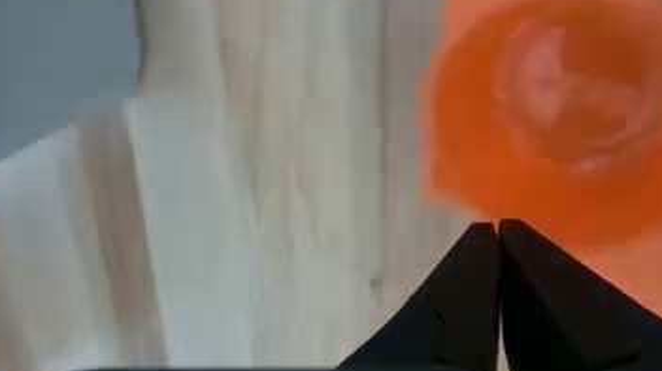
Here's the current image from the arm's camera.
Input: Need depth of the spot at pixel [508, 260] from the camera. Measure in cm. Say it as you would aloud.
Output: nine centimetres
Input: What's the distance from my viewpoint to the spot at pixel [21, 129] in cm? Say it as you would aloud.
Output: eighteen centimetres
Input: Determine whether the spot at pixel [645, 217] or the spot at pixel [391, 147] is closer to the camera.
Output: the spot at pixel [645, 217]
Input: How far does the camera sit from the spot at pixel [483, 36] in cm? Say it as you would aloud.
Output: fourteen centimetres
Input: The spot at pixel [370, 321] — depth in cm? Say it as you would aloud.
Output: twenty centimetres
